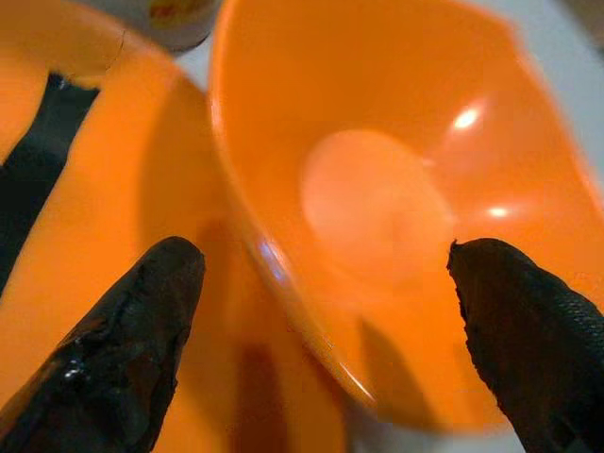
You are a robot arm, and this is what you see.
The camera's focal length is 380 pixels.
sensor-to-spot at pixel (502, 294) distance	8 centimeters
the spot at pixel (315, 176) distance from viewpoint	18 centimeters
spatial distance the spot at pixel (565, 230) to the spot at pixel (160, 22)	20 centimeters
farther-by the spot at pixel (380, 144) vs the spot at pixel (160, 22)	4 centimeters
